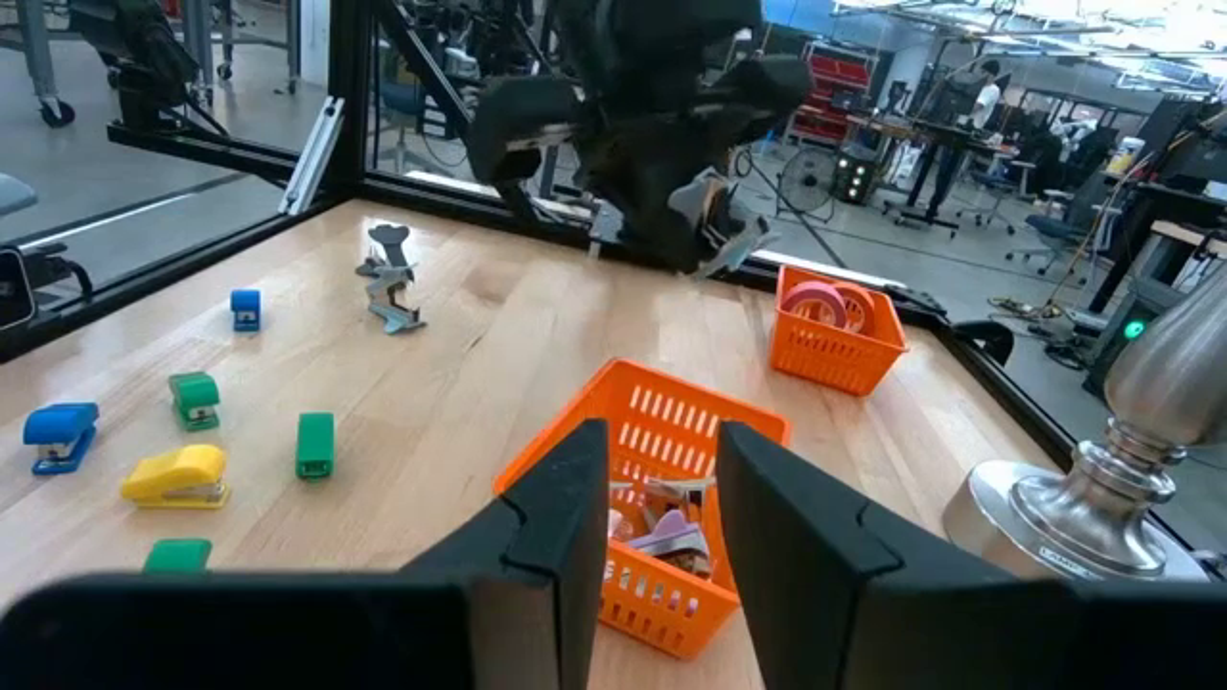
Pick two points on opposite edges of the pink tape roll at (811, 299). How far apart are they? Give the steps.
True span ≈ 5.4 cm
Edge pixels: (788, 292), (843, 309)
Span in pixels = √((843 − 788)² + (309 − 292)²) = 58 px
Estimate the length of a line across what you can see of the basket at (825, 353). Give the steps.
True span ≈ 10.3 cm
Edge pixels: (776, 316), (899, 353)
Span in pixels = √((899 − 776)² + (353 − 316)²) = 128 px
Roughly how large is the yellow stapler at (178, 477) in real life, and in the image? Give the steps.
True span ≈ 3.8 cm
Edge pixels: (129, 477), (221, 477)
Span in pixels = 221 − 129 = 92 px
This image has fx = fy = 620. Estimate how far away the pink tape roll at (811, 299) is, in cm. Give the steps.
Distance = focal length × true span / span in pixels = 620 × 5.4 / 58 = 57.7 cm
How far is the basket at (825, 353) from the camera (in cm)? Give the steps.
Distance = focal length × true span / span in pixels = 620 × 10.3 / 128 = 49.9 cm
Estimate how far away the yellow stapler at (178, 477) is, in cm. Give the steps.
Distance = focal length × true span / span in pixels = 620 × 3.8 / 92 = 25.6 cm
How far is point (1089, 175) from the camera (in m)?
3.677
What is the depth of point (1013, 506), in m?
0.364
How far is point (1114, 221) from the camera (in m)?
3.493
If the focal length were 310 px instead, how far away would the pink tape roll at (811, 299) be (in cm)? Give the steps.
Distance = focal length × true span / span in pixels = 310 × 5.4 / 58 = 28.9 cm
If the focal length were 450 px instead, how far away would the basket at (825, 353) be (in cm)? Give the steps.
Distance = focal length × true span / span in pixels = 450 × 10.3 / 128 = 36.2 cm
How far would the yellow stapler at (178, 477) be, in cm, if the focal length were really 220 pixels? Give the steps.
Distance = focal length × true span / span in pixels = 220 × 3.8 / 92 = 9.1 cm
